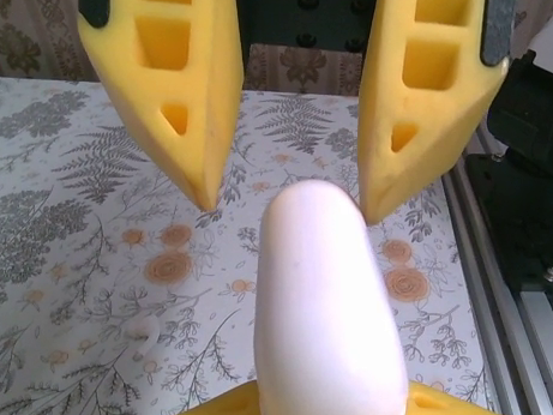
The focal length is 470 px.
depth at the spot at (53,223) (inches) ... 18.1
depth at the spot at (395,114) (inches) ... 3.5
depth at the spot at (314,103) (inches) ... 25.3
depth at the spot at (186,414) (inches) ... 2.9
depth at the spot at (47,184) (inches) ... 20.1
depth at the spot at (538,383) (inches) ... 12.2
